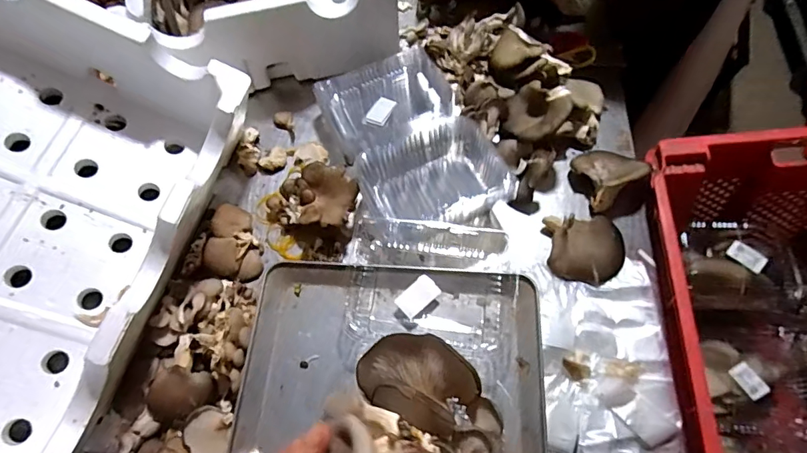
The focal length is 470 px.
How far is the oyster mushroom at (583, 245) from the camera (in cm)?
66.0
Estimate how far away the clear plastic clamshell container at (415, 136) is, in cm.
71.4
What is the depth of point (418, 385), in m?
0.430
